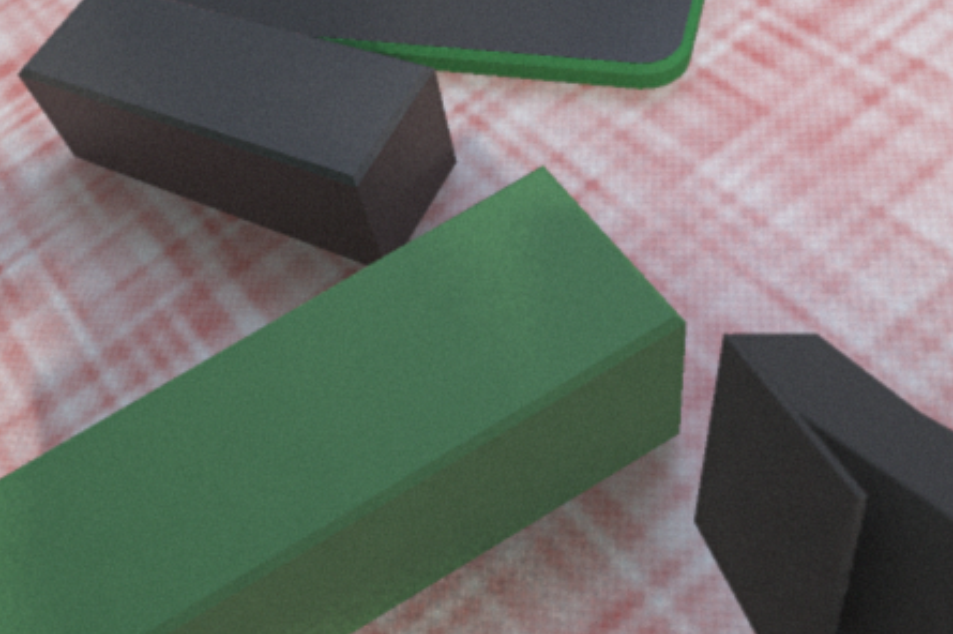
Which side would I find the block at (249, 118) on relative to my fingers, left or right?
Left.
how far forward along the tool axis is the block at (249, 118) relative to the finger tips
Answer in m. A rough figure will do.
Roughly 0.12 m.
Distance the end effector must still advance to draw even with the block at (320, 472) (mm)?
Roughly 45 mm.
